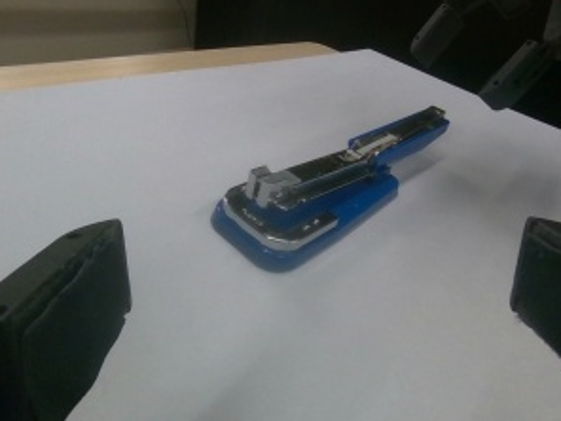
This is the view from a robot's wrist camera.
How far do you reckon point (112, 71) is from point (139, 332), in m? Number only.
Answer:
0.298
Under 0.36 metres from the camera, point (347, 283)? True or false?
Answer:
true
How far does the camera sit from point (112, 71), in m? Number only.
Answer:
0.381
